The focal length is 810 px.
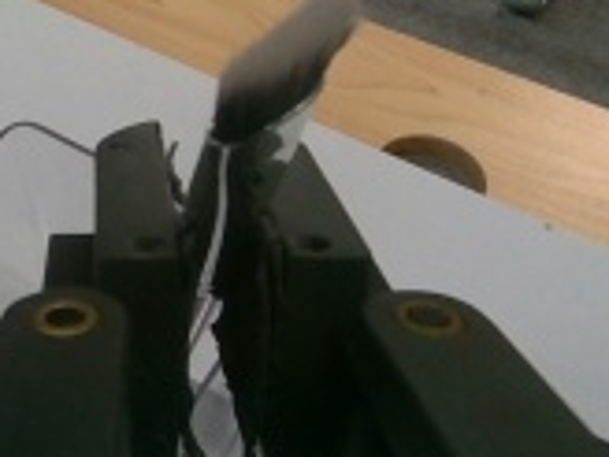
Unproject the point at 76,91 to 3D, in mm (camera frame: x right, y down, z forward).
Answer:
(-108, -65, 369)

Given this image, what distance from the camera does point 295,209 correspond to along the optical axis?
0.09m

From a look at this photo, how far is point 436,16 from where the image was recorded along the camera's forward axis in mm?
1464

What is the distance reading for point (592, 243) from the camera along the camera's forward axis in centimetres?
35.2

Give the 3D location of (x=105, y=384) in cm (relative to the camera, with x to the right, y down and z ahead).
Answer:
(-1.6, 1.2, 6.4)

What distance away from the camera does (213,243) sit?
0.294 feet

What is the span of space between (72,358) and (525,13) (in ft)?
4.96

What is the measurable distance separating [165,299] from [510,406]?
33 millimetres

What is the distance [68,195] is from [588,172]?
255mm

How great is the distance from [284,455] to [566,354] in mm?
254

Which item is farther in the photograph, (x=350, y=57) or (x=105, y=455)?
(x=350, y=57)

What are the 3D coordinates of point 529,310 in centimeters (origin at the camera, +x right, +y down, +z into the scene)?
(8.0, 2.9, 33.0)

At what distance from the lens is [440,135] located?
40.5cm

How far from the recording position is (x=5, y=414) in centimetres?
5.9

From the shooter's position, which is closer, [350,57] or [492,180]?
[492,180]

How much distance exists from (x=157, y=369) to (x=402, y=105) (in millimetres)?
346

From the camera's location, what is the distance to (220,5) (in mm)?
449

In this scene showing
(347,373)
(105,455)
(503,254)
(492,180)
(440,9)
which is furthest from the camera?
(440,9)

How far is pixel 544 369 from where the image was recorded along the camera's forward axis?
31.6 cm

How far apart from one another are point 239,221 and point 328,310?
0.01 meters

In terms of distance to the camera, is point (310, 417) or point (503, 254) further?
point (503, 254)

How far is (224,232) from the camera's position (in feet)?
0.29

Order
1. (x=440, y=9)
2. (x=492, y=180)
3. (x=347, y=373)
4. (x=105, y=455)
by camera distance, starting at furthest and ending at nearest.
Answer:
(x=440, y=9)
(x=492, y=180)
(x=347, y=373)
(x=105, y=455)
